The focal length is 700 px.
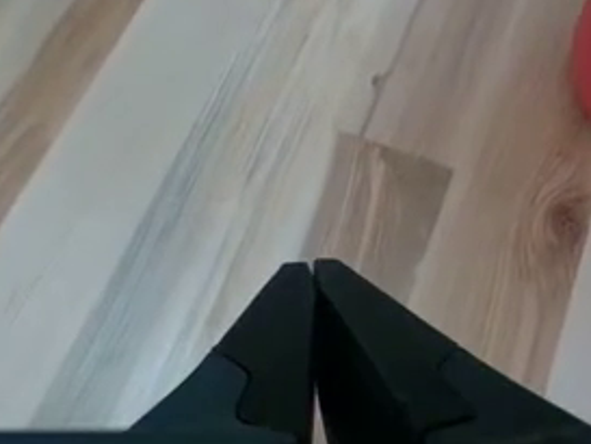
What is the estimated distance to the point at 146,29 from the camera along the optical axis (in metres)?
0.260

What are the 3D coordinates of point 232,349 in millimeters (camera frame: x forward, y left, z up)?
(76, 7, -13)

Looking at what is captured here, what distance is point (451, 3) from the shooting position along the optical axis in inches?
10.24

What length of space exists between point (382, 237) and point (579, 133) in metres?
0.076

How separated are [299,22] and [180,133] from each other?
0.205 ft

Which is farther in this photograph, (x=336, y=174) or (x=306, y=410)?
(x=336, y=174)

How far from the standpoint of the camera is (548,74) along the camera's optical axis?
0.810 ft

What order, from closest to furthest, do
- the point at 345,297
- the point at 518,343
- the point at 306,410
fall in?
the point at 306,410 → the point at 345,297 → the point at 518,343

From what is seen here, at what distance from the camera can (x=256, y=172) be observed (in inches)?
9.28

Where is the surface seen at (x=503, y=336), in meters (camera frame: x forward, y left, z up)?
(0.213, -0.060, -0.033)

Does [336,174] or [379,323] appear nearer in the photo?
[379,323]

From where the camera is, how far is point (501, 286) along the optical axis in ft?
0.717

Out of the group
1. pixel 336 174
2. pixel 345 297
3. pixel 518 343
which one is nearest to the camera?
pixel 345 297

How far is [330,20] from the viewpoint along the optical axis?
25.9 cm

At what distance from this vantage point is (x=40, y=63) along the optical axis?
0.255 metres

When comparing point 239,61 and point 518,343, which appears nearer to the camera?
point 518,343

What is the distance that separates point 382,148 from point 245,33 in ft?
0.226

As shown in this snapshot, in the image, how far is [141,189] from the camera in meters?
0.234

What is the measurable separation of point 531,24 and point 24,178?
0.188 metres

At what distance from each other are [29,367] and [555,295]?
0.160m

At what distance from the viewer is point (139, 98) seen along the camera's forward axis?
0.248 m

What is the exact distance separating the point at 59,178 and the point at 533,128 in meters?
0.162

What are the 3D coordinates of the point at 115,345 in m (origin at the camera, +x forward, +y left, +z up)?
(0.214, 0.055, -0.038)
